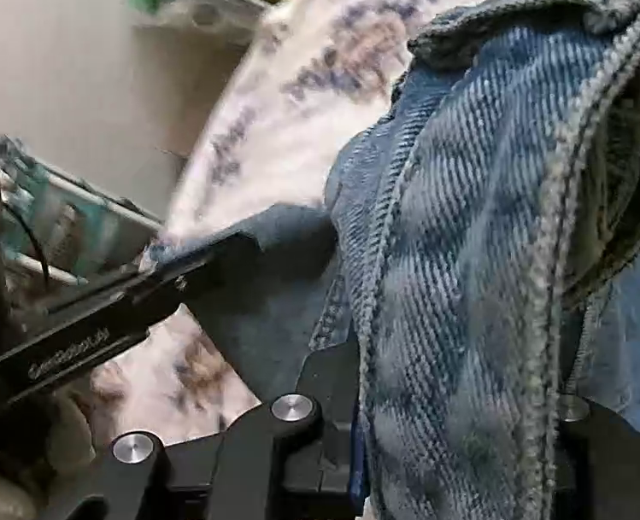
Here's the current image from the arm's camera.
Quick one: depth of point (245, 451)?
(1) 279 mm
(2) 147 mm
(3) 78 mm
3

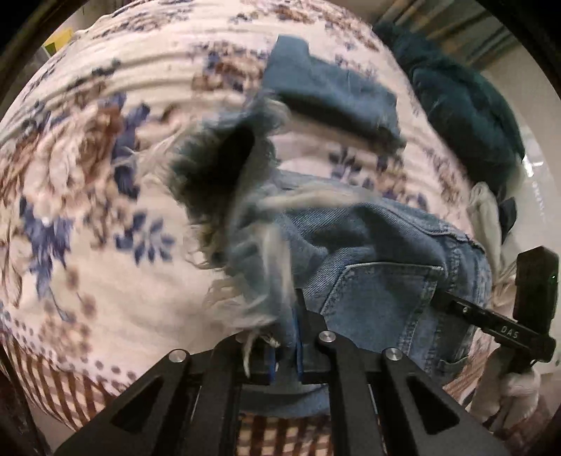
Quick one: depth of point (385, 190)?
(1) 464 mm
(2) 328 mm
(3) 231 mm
2

